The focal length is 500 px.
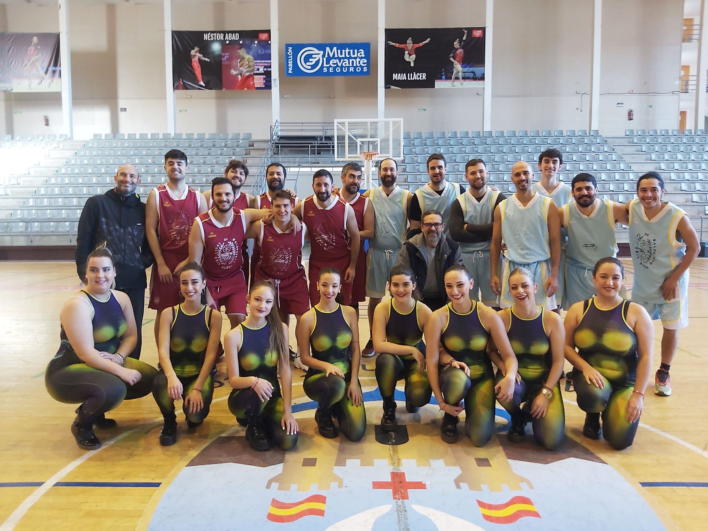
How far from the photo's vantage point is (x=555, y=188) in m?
4.25

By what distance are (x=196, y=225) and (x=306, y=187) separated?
11316 millimetres

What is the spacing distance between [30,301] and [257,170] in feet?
27.8

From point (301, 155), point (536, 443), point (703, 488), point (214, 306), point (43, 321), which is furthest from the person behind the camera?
point (301, 155)

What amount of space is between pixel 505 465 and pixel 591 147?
1458cm

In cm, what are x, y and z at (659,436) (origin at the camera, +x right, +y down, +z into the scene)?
(182, 101, 299)

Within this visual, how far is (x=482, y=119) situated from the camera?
1681 centimetres

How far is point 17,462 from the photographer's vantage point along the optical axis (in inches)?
107

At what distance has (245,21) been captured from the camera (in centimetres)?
1714

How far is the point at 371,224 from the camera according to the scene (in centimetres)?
438

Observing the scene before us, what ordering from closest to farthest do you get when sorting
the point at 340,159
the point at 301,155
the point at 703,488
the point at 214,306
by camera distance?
the point at 703,488 → the point at 214,306 → the point at 340,159 → the point at 301,155

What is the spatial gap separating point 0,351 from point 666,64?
19752 mm

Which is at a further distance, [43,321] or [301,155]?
[301,155]

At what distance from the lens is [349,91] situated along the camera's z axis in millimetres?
17078

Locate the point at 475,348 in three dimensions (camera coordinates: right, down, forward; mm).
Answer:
(717, 489, 2971)

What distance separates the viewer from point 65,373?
9.50ft

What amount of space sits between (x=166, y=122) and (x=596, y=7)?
14383 millimetres

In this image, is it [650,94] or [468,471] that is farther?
[650,94]

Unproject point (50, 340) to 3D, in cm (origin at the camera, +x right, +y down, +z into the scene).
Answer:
(-314, 77, 519)

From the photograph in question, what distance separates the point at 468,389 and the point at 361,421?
2.13ft

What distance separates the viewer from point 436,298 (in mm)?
3818

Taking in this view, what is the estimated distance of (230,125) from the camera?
1759 centimetres

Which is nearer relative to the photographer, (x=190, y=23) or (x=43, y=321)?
(x=43, y=321)
